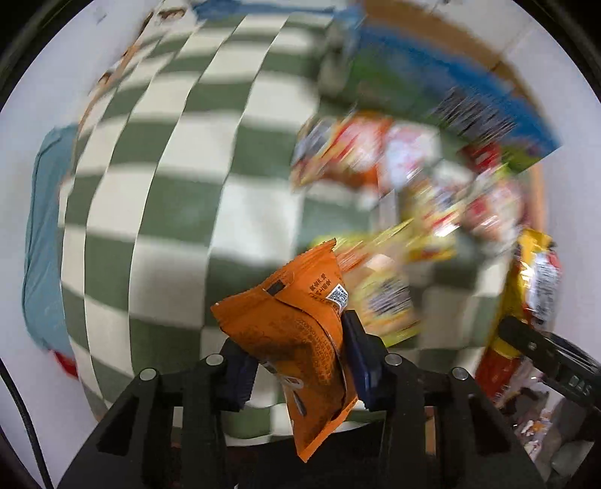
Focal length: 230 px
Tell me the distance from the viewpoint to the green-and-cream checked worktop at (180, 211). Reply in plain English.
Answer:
Its depth is about 18.9 cm.
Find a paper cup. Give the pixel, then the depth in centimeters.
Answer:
I don't see the paper cup anywhere in the frame.
